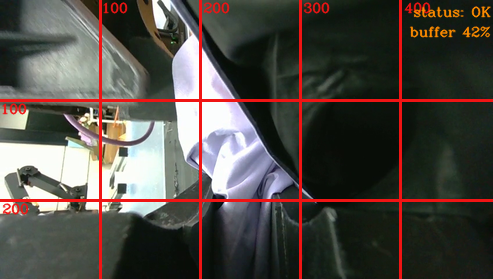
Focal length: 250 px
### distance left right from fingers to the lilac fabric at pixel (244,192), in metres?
0.001 metres right to line up with the lilac fabric at pixel (244,192).

